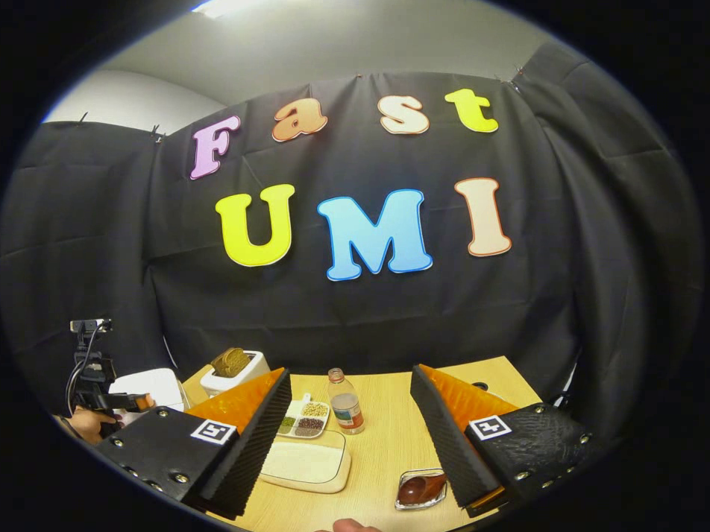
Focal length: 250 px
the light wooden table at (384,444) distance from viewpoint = 38.4 cm
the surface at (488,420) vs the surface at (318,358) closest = The surface at (488,420)
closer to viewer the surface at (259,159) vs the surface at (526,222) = The surface at (526,222)
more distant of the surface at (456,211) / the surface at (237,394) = The surface at (456,211)
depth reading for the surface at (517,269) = 68.1 cm
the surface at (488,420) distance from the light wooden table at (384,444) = 49.4 cm
